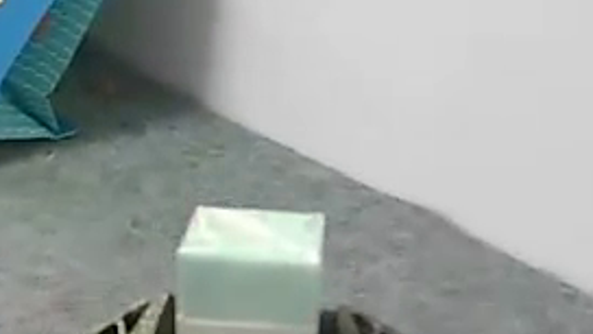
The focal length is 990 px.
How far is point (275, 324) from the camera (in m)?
0.121
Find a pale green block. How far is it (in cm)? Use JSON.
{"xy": [247, 260], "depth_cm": 11.8}
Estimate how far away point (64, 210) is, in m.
0.504
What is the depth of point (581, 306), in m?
0.454
